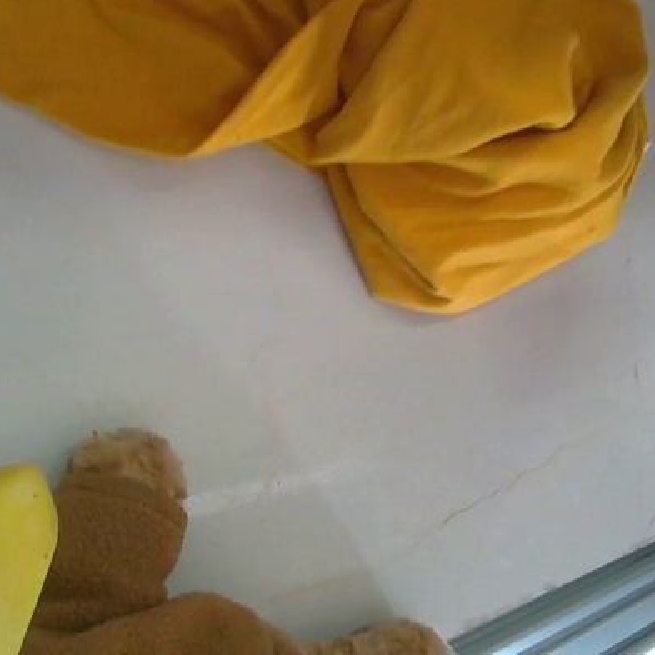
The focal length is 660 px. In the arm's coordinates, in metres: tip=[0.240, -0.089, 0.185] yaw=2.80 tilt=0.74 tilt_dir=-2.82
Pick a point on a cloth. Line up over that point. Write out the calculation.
Cloth: pixel (424, 34)
Going straight down, the gripper lands at: (99, 347)
Error right in the image ~ 0.094 m
Error up in the image ~ 0.109 m
Image right, in the arm's axes = (cos(yaw), sin(yaw)) = (cos(2.80), sin(2.80)) = (-0.942, 0.335)
Image up, in the arm's axes = (-sin(yaw), cos(yaw)) = (-0.335, -0.942)
Move = error right * image right + error up * image up = 0.094 * (-0.942, 0.335) + 0.109 * (-0.335, -0.942) = (-0.125, -0.071) m
Goal = tip + move = (0.240, -0.089) + (-0.125, -0.071) = (0.115, -0.160) m
Distance to move = sqrt((-0.125)**2 + (-0.071)**2) = 0.144 m
Lined up before the move (within 0.02 m)? 0.144 >= 0.02, so no
